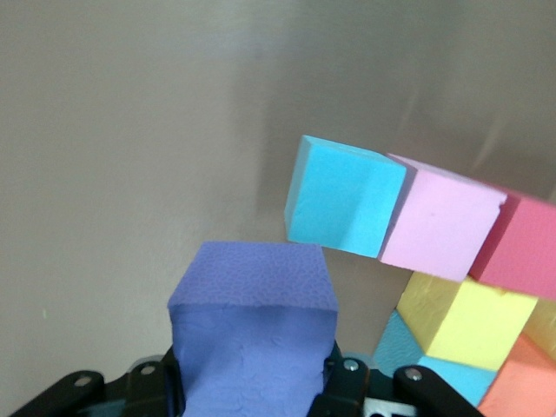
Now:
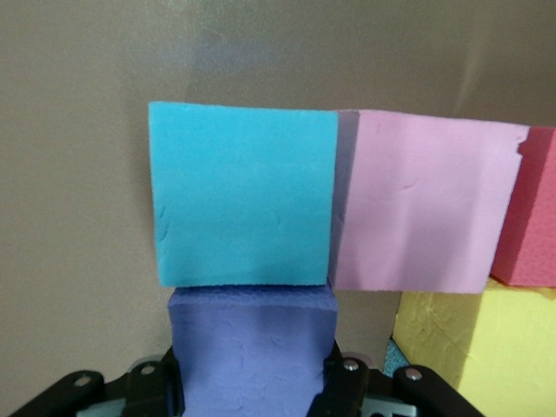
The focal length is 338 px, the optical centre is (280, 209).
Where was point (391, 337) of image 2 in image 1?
[395, 307]
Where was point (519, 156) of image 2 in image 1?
[499, 209]
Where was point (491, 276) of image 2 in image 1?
[468, 274]
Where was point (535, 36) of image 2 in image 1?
[534, 131]
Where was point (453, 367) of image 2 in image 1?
[433, 325]
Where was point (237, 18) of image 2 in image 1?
[348, 84]
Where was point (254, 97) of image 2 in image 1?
[346, 134]
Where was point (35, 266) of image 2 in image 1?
[179, 212]
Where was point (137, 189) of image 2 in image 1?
[257, 177]
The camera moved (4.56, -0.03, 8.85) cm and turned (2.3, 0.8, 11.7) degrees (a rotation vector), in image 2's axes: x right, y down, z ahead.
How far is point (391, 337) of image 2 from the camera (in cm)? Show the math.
Match in image 1: (395, 307)
Lens distortion: small
Corrected for the turn = (395, 307) rotated by (-2.3, -0.8, -11.7) degrees = (410, 296)
Parallax in y = 296 - 337 = -41 px
Pixels from centre = 296 - 209 = 87 px
Depth = (focal length * move down - pixels from centre * move ahead) / parallax = (338 * (-0.03) - 87 * 8.85) / (-41) = (-10.14 - 769.95) / (-41) = -780.09 / (-41) = 19.0 cm
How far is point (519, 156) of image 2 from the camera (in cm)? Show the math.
Match in image 1: (499, 209)
Lens distortion: small
Corrected for the turn = (499, 209) rotated by (-2.3, -0.8, -11.7) degrees = (489, 179)
Parallax in x = 489 - 519 = -30 px
Pixels from centre = 489 - 280 = 209 px
Depth = (focal length * move right - pixels from centre * move ahead) / parallax = (338 * 4.56 - 209 * 8.85) / (-30) = (1541.28 - 1849.65) / (-30) = -308.37 / (-30) = 10.3 cm
